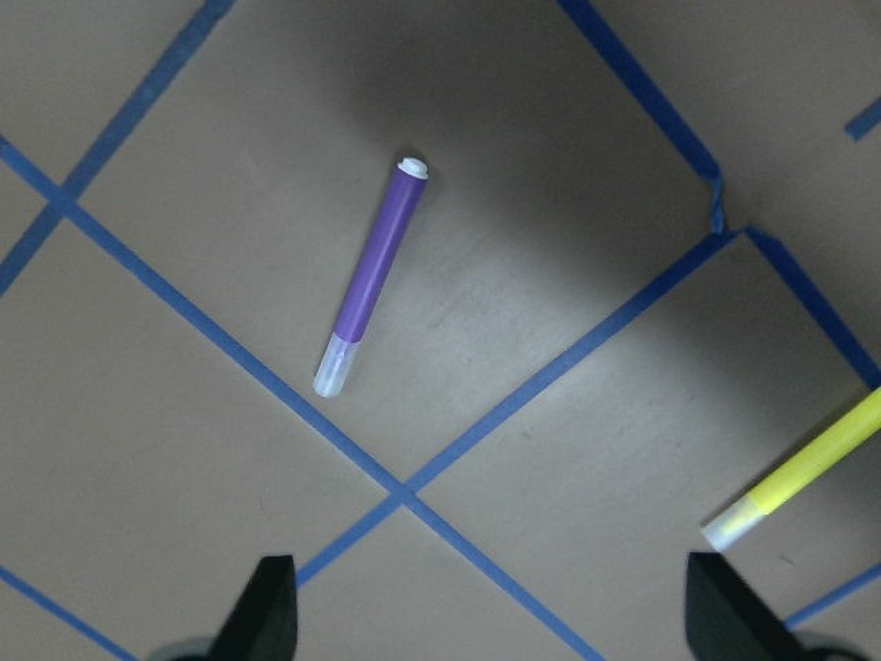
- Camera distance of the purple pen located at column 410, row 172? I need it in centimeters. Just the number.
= 29.7
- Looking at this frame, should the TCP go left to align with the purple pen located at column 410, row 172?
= Yes.
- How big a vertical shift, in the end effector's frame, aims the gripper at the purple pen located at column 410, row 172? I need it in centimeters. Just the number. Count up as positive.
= 11.7
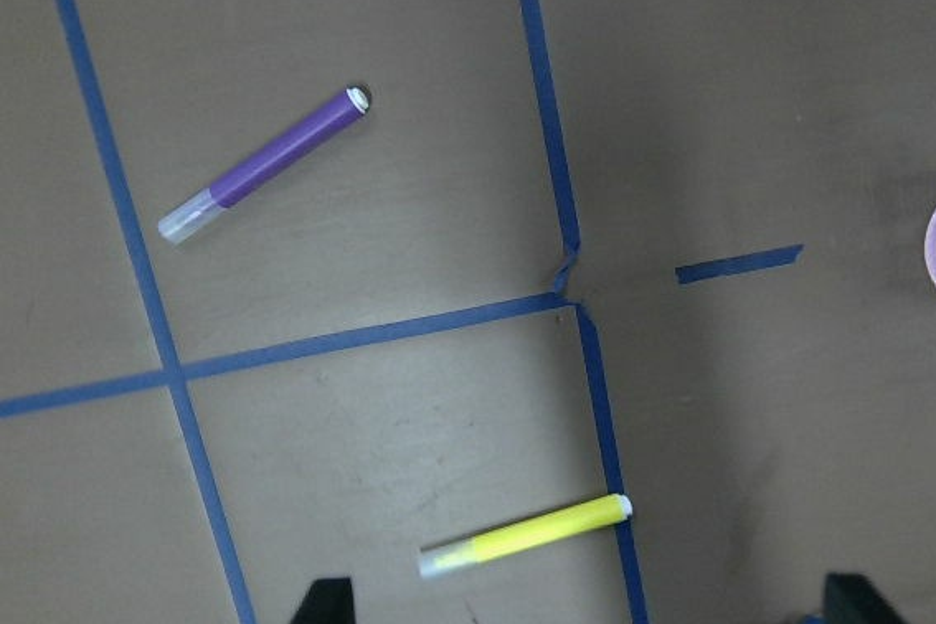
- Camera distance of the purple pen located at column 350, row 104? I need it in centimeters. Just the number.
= 40.3
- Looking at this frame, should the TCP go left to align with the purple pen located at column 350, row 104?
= Yes.
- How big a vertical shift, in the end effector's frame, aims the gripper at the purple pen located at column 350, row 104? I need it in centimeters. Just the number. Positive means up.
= 14.0
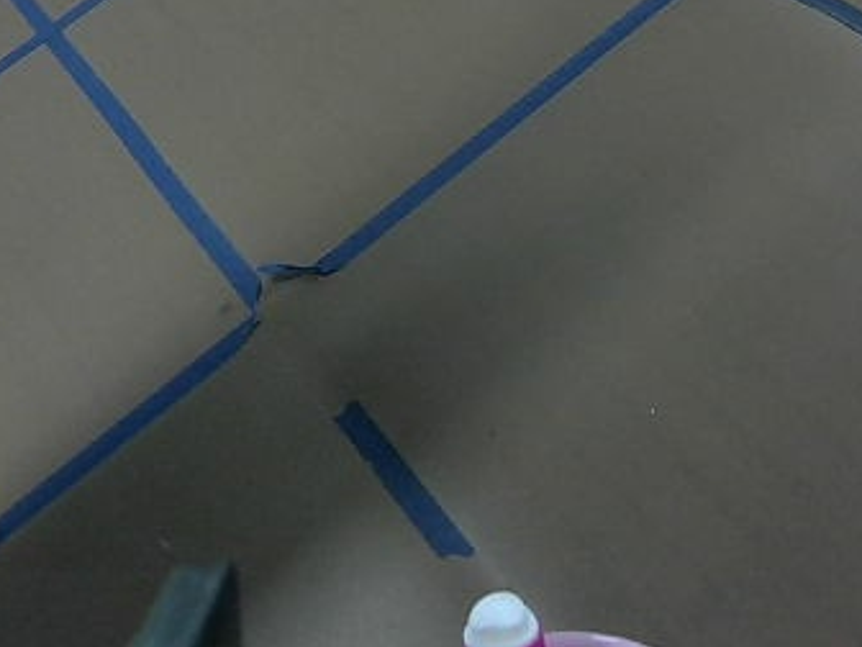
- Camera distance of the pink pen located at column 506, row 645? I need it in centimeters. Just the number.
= 23.9
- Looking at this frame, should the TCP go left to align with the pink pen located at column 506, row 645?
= Yes.
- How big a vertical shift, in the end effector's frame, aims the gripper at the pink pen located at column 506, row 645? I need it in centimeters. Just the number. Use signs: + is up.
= -4.7
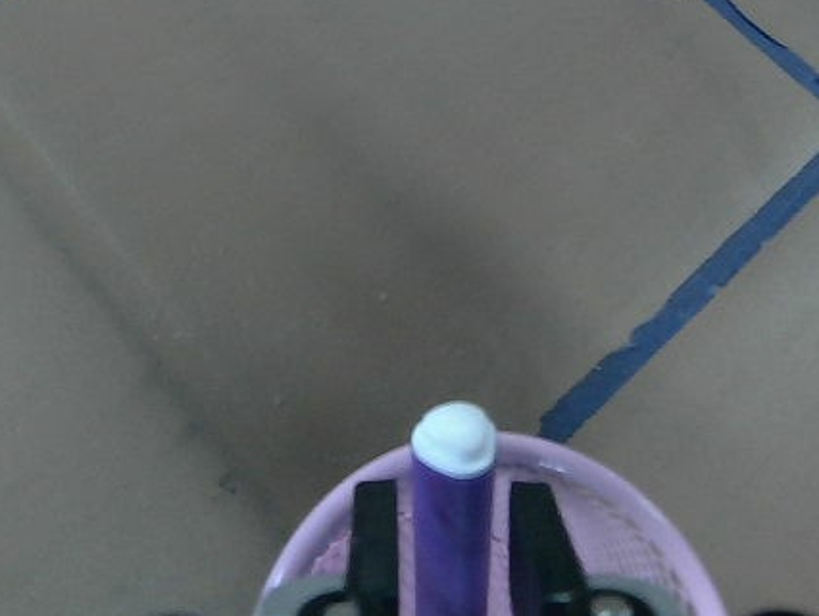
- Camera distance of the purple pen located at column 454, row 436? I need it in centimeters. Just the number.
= 14.2
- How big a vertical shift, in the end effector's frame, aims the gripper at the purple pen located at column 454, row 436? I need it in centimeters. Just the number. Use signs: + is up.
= 2.3
